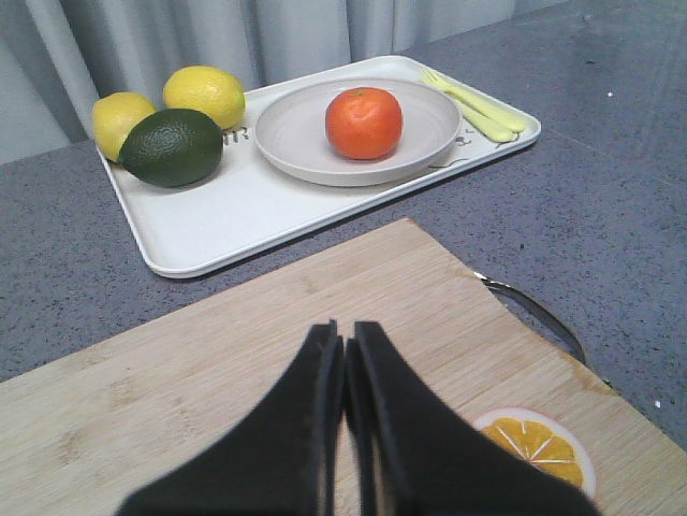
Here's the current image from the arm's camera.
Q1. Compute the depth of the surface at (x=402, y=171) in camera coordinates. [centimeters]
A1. 43.7 centimeters from the camera.

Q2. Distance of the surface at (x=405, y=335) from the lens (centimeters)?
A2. Around 30.8 centimeters.

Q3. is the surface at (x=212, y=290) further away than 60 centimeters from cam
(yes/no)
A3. No

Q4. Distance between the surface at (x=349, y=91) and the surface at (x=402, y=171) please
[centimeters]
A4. Straight line: 9.3 centimeters.

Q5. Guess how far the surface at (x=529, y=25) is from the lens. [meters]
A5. It's roughly 0.769 meters from the lens.

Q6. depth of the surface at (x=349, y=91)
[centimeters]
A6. Approximately 47.0 centimeters.

